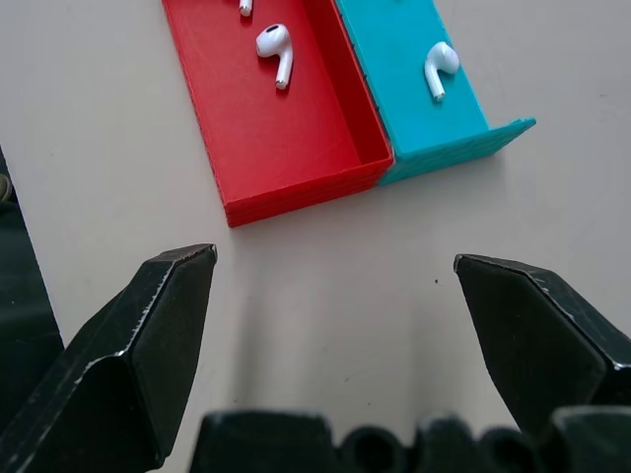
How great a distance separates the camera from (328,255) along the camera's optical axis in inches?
6.93

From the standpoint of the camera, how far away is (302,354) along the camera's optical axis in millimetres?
164

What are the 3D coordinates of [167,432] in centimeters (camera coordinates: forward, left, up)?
(6.7, 2.5, -3.4)

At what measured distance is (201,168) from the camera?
0.181 meters

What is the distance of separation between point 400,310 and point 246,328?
67mm

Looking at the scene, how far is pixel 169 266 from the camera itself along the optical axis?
0.240 ft

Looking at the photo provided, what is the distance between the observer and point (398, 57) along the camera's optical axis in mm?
188

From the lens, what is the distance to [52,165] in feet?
0.564

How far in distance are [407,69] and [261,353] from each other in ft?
0.485

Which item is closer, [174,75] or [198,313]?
[198,313]

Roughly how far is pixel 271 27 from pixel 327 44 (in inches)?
1.13

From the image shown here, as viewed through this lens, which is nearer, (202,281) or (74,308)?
(202,281)

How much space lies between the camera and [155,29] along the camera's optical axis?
0.641 ft

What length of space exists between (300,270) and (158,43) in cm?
13.4

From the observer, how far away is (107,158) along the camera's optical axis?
0.576 ft

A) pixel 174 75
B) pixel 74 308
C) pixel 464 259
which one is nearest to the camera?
pixel 464 259

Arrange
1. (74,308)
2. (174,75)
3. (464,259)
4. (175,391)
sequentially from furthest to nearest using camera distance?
1. (174,75)
2. (74,308)
3. (464,259)
4. (175,391)

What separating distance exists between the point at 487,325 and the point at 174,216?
0.135 m

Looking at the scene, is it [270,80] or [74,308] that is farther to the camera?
[270,80]

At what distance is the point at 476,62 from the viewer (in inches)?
8.45

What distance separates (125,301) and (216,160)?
126mm

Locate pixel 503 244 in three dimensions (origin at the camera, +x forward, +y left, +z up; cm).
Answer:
(18.6, -9.3, -0.4)

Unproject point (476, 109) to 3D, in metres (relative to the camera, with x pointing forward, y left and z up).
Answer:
(0.184, -0.079, 0.060)
